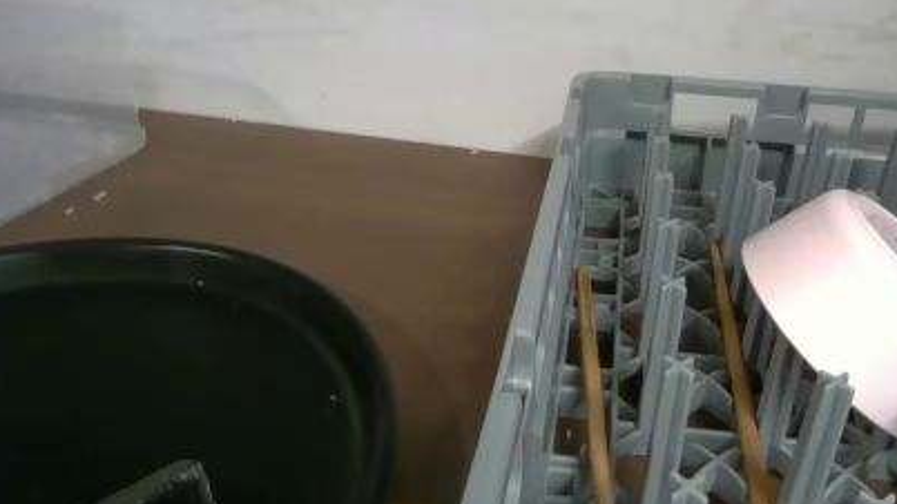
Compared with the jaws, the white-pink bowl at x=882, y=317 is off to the right.
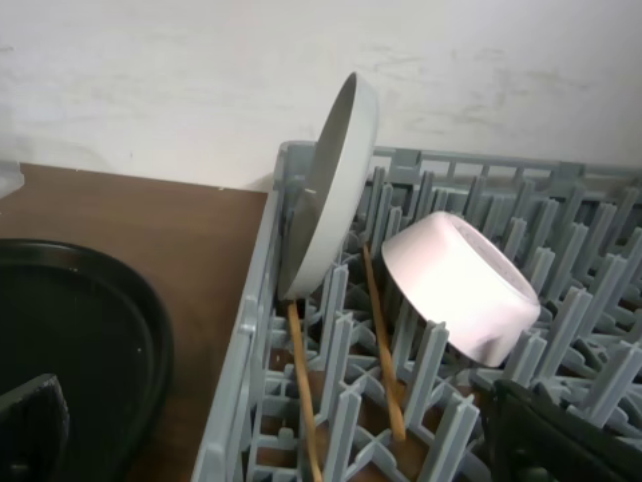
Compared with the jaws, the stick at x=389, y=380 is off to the right.
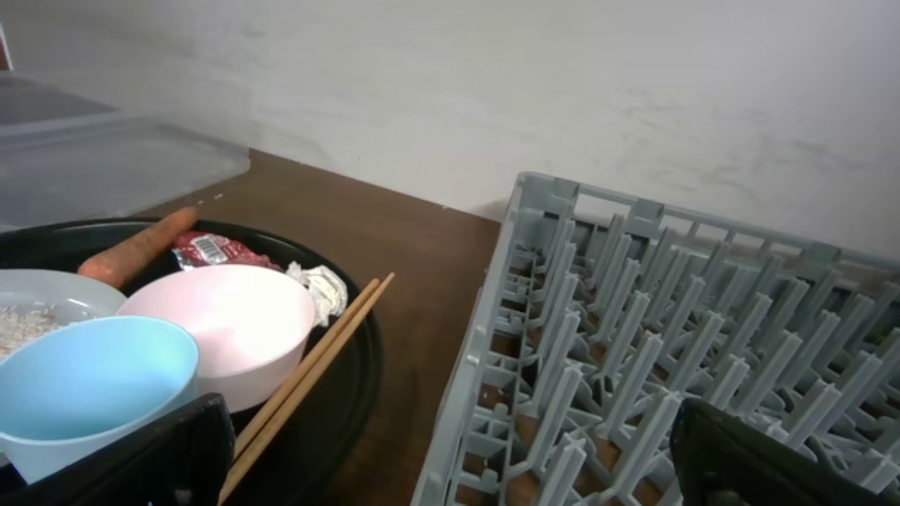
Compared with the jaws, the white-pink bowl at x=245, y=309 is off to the left.
